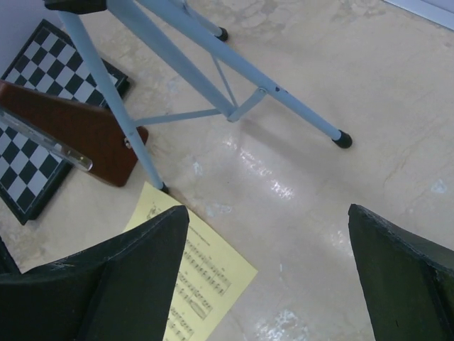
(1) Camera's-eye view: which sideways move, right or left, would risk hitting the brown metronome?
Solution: left
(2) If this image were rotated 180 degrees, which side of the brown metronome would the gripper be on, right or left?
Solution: left
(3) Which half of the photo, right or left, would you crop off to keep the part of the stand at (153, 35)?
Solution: right
